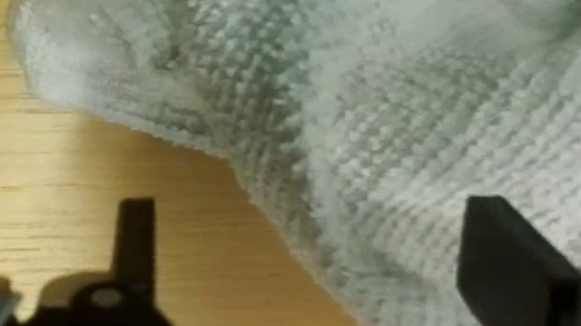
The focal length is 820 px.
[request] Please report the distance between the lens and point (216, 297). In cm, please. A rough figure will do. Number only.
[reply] 29
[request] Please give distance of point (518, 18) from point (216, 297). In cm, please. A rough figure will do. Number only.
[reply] 14
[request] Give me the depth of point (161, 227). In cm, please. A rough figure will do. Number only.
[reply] 28
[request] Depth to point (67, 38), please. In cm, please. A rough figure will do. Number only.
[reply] 24
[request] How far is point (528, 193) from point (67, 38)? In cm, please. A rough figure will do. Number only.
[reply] 14
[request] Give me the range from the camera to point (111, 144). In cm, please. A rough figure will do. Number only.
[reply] 27
